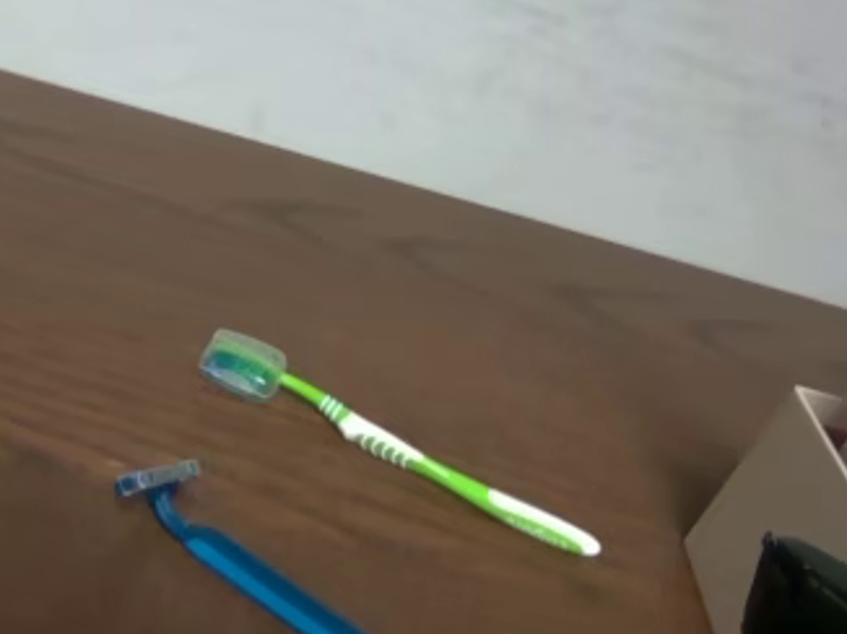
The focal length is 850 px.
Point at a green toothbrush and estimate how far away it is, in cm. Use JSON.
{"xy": [245, 365], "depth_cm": 37.4}
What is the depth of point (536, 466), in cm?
39.0
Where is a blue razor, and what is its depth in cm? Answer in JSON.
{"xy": [326, 627], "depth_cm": 28.0}
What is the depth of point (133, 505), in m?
0.31
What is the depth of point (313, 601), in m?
0.29
